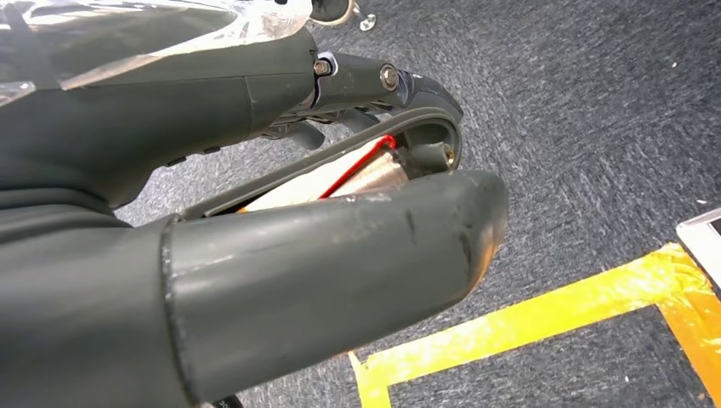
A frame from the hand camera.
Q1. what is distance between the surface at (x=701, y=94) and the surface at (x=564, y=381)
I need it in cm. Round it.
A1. 43

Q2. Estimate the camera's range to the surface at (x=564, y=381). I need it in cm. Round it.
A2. 48

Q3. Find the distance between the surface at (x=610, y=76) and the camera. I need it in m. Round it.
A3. 0.57

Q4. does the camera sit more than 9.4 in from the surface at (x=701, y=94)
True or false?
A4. True

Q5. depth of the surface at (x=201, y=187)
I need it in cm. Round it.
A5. 102

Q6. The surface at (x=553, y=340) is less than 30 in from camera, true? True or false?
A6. True

